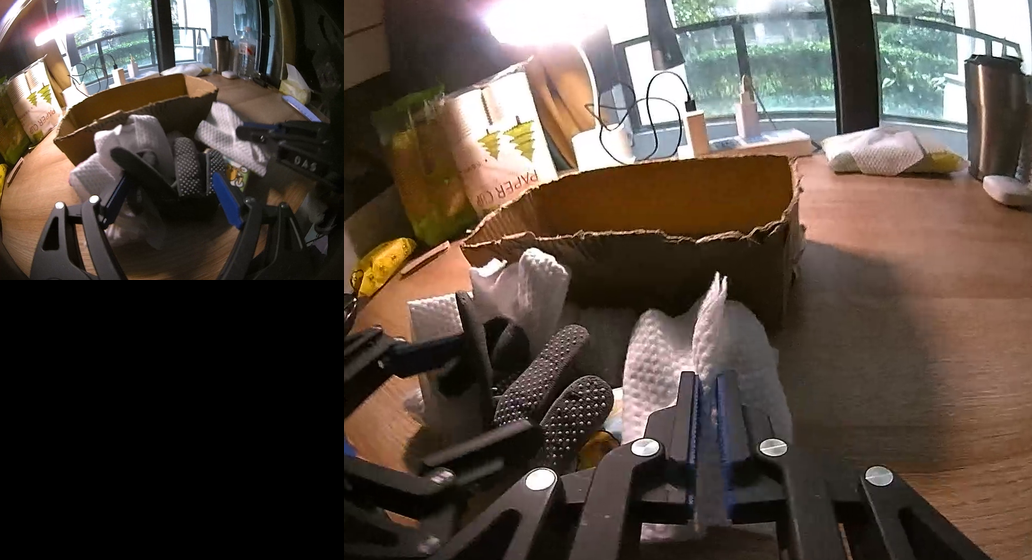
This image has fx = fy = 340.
The depth of the cardboard box seen at <654, 238> is 16.7 centimeters.
Seen from the camera, the spot at <759, 215> lies at a depth of 26.9 centimeters.
The camera is separated from the wooden table seen at <933, 371> by 14.1 centimeters.
Of the spot at <777, 312> and the spot at <855, 449>, the shallower in depth is the spot at <855, 449>.
Looking at the spot at <708, 257> and the spot at <452, 80>, the camera sits closer to the spot at <708, 257>.
Ranking the spot at <615, 517> and the spot at <924, 411> by depth, the farther comes out as the spot at <924, 411>.
